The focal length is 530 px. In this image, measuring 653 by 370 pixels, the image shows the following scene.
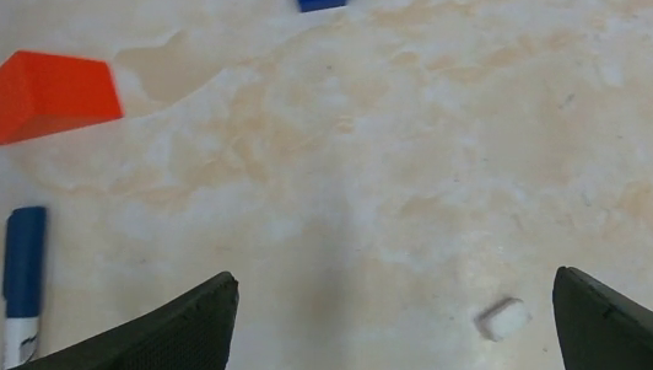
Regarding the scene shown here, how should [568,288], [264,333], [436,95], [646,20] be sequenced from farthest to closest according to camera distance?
1. [646,20]
2. [436,95]
3. [264,333]
4. [568,288]

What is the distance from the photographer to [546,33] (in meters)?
0.263

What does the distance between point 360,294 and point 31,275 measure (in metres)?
0.127

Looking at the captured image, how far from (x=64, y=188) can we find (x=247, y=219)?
2.84 inches

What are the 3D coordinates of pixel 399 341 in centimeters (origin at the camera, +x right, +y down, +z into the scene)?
(3.2, 6.9, 22.9)

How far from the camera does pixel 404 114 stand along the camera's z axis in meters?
0.247

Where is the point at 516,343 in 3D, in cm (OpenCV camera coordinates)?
(8.8, 7.4, 23.4)

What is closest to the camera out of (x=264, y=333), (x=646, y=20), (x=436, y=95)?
(x=264, y=333)

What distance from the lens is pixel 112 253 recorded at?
225 mm

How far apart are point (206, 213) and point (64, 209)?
0.054m

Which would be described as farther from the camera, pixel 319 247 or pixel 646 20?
pixel 646 20

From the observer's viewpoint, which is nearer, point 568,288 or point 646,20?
point 568,288

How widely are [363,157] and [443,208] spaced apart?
4.4cm

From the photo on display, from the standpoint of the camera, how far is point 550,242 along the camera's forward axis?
0.244 meters

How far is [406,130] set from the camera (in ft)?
0.808

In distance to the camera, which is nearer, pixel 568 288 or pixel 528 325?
pixel 568 288

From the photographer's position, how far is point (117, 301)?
222 mm

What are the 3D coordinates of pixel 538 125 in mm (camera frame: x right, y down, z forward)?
(105, -29, 254)

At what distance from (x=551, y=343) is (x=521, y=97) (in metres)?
0.120

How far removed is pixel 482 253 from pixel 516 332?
40 millimetres

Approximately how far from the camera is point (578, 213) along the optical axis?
0.814 ft

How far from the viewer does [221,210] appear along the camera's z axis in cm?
23.2

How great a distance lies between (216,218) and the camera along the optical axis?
231mm
